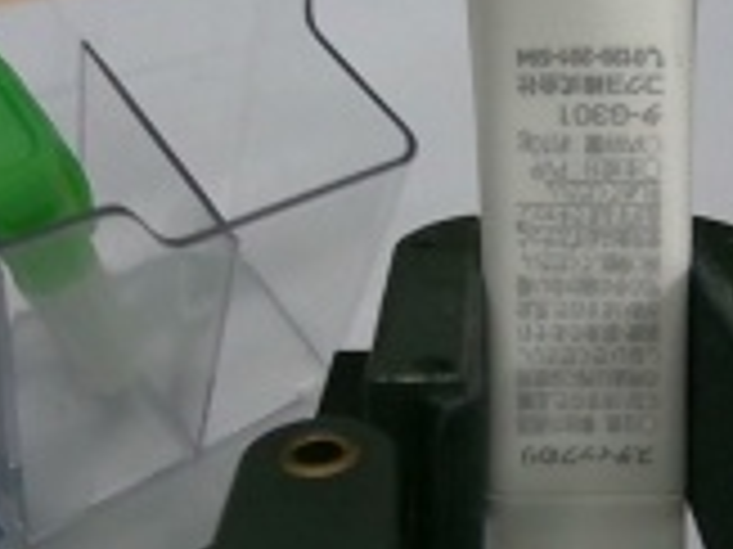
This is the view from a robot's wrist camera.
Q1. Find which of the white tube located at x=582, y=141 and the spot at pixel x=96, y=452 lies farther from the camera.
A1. the spot at pixel x=96, y=452

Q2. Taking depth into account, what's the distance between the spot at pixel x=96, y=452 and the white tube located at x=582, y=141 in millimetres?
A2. 156 millimeters

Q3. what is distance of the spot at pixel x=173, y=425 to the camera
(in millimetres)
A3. 221 millimeters

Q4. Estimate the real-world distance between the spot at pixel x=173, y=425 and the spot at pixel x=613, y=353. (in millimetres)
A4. 155 millimeters

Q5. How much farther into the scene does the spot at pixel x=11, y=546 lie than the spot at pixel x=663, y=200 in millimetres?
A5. 140 millimeters

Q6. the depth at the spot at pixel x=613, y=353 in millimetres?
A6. 81 millimeters

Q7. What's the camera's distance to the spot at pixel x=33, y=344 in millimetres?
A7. 167 millimeters

